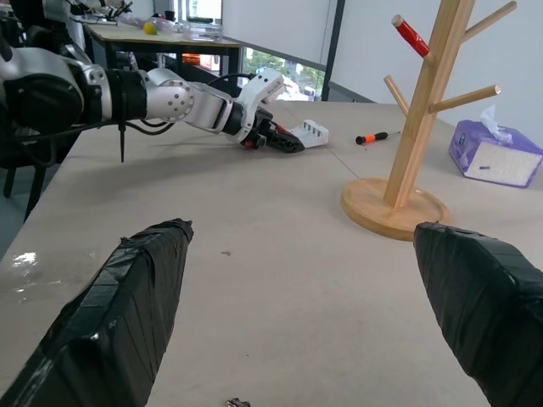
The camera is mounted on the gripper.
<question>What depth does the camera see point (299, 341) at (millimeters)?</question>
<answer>around 234mm</answer>
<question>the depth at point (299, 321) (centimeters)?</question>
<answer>around 25.0cm</answer>
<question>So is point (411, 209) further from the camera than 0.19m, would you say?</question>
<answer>yes</answer>
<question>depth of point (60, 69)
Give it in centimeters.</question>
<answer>around 31.2cm</answer>
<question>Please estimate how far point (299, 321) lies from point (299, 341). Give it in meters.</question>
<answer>around 0.018m</answer>
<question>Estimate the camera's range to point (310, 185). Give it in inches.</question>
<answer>around 17.3in</answer>
